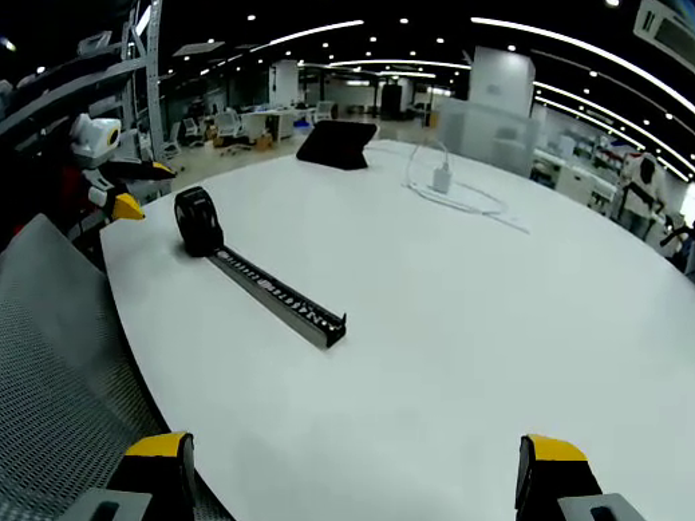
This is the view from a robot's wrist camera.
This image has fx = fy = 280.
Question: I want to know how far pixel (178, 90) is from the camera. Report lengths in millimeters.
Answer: Approximately 4014 mm

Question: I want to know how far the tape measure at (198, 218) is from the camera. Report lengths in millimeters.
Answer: Approximately 340 mm

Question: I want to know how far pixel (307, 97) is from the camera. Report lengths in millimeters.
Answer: Approximately 5095 mm

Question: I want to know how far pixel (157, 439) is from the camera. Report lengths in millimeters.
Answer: Approximately 76 mm

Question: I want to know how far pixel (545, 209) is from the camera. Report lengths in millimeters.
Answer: Approximately 543 mm

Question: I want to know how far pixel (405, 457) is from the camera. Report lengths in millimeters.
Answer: Approximately 150 mm

